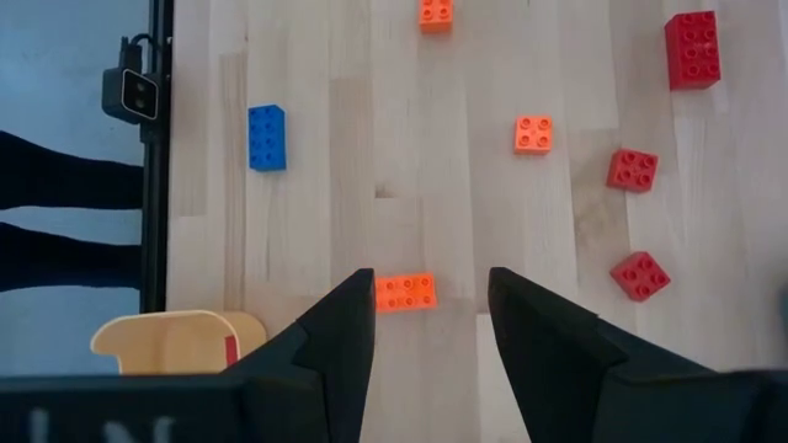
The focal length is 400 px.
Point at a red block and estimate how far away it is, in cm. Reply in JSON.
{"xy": [638, 275], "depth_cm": 34.2}
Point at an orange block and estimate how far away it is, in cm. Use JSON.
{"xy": [403, 291], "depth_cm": 37.0}
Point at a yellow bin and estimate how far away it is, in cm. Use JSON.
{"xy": [179, 342], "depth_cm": 41.9}
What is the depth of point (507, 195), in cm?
38.2
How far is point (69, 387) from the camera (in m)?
0.034
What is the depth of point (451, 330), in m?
0.380
